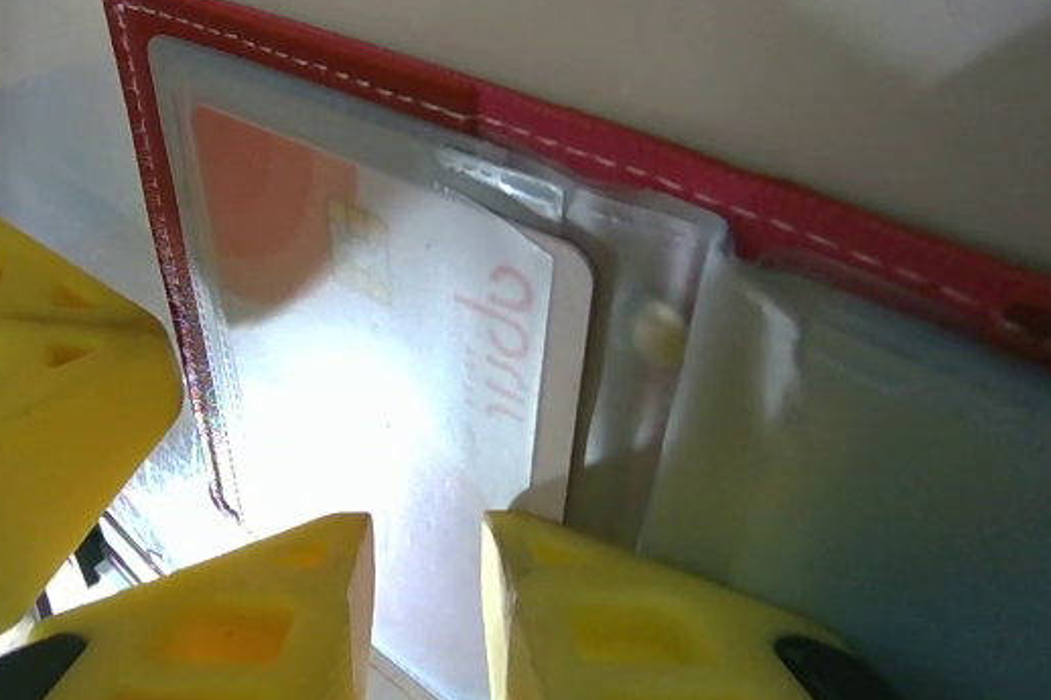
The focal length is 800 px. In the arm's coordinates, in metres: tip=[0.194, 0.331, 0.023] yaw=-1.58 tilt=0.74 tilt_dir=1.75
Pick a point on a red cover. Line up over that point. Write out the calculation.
Red cover: at (1013, 307)
Going straight down, the gripper lands at: (474, 510)
Error right in the picture ≈ 0.040 m
Error up in the picture ≈ 0.050 m
Picture right, in the arm's axes = (cos(yaw), sin(yaw)) = (cos(-1.58), sin(-1.58)) = (-0.009, -1.000)
Picture up, in the arm's axes = (-sin(yaw), cos(yaw)) = (1.000, -0.009)
Move = error right * picture right + error up * picture up = 0.040 * (-0.009, -1.000) + 0.050 * (1.000, -0.009) = (0.050, -0.040) m
New position = tip + move = (0.194, 0.331) + (0.050, -0.040) = (0.244, 0.291) m
Length of the move = sqrt(0.050^2 + (-0.040)^2) = 0.064 m
Already lined up (within 0.02 m)? 0.064 >= 0.02, so no
